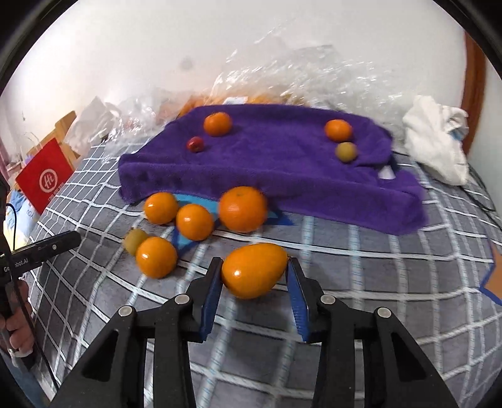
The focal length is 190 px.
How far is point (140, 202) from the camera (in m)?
0.203
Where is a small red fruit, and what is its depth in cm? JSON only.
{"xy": [195, 144], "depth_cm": 24.9}
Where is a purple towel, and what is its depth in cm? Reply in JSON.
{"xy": [282, 163], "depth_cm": 22.6}
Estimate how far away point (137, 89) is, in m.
0.447
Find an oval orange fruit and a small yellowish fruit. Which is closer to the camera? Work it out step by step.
Oval orange fruit: pixel (254, 271), depth ≈ 10.1 cm
Small yellowish fruit: pixel (134, 239), depth ≈ 14.7 cm
Depths: 10.1 < 14.7
Closer to the camera: oval orange fruit
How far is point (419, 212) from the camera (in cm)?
13.7
